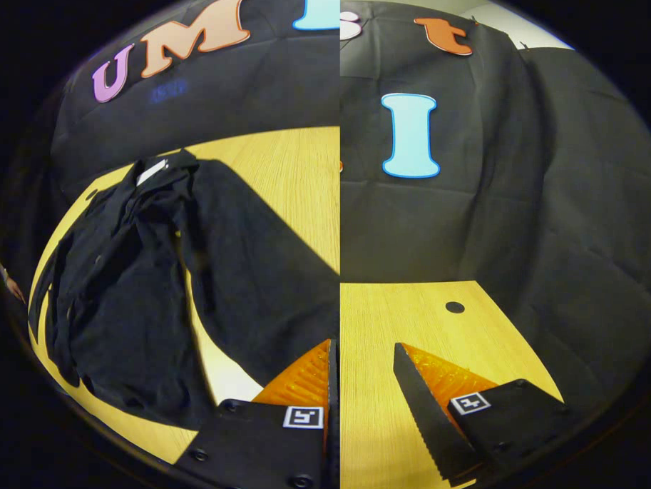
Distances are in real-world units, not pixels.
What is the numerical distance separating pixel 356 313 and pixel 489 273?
1.707 ft

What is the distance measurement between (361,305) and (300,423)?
1.759 ft

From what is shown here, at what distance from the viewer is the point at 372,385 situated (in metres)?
0.320

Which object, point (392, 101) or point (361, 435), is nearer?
point (361, 435)

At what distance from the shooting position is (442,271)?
2.243ft

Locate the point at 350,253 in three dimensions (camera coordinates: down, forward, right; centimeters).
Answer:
(3.0, 70.0, 7.5)

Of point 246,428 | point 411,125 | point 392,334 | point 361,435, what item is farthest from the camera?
point 411,125

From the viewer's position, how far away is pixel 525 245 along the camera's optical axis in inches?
24.16

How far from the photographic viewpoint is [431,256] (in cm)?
67.1

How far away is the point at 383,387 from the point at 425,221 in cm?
51.9

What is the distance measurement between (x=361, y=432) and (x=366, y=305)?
0.362 m

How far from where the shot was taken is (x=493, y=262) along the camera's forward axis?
0.653 m

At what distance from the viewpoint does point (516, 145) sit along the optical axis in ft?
1.687

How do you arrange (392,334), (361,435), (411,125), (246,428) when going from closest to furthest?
(246,428), (361,435), (392,334), (411,125)

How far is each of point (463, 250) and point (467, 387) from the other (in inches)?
27.85

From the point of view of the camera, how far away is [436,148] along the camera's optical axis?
0.579m

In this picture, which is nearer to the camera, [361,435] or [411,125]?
[361,435]

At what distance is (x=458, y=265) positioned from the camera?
673 mm

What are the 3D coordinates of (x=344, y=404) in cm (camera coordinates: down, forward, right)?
(27.9, 28.3, 2.7)

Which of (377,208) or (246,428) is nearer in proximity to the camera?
(246,428)

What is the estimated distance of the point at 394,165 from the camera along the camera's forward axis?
615 mm

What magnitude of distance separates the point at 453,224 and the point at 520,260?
347 millimetres

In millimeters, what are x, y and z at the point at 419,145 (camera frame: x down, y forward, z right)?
(-332, 586, 265)
